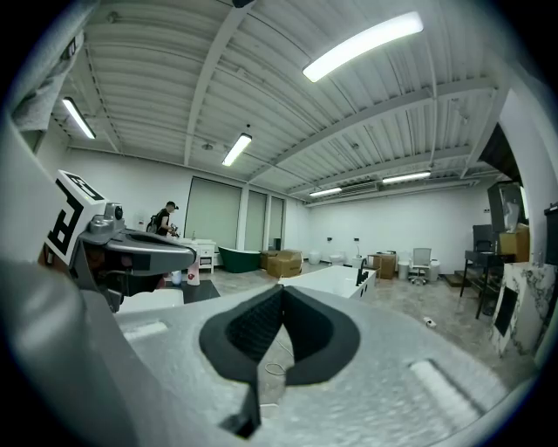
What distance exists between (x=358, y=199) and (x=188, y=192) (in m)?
5.694

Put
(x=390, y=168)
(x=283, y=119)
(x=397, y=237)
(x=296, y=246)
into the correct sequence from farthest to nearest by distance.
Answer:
(x=296, y=246)
(x=397, y=237)
(x=390, y=168)
(x=283, y=119)

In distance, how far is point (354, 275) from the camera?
187.0cm

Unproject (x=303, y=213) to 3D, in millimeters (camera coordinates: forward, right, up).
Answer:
(6240, 1056, 329)

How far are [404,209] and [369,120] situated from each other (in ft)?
11.174

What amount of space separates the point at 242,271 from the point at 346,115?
13.815ft

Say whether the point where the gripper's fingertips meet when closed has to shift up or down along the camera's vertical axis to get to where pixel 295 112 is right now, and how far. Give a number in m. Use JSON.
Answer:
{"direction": "up", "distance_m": 1.730}

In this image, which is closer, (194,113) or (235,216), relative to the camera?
(194,113)

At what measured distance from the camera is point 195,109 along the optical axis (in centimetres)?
137.4

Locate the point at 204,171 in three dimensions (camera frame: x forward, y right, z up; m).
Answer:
(3.527, -2.321, 1.467)

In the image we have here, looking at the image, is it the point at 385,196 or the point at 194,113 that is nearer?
the point at 194,113

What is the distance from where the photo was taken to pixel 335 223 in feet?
17.362

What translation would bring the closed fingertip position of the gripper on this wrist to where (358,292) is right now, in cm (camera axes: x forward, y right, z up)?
(111.7, 84.7, -72.8)

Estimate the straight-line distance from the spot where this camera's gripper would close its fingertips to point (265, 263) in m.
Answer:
4.066

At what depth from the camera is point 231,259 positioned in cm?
335.5

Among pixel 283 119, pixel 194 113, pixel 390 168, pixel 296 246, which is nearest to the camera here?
pixel 194 113

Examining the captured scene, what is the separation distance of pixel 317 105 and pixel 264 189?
3629mm

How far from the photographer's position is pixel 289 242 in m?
5.532

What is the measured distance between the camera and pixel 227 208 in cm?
411.2

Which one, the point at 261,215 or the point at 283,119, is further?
the point at 261,215

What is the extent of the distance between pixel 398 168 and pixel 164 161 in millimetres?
5822

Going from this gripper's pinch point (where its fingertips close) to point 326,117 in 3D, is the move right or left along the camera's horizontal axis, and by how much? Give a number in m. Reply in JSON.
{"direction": "right", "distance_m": 0.725}

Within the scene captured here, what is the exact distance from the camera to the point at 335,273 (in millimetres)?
2117

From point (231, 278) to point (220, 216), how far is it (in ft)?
6.422

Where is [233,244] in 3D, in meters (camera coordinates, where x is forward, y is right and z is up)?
(4.185, -1.597, -0.780)

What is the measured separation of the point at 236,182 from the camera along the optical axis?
4231 millimetres

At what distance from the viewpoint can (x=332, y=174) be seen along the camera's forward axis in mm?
3723
